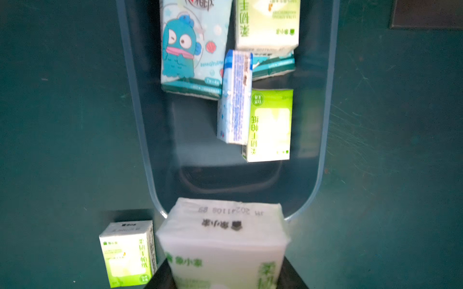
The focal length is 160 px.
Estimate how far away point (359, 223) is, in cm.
26.5
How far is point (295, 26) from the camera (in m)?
0.136
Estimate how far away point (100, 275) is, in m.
0.235
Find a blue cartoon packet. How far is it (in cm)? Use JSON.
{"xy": [195, 21], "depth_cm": 13.2}
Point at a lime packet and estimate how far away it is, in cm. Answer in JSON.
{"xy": [269, 141], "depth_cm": 18.6}
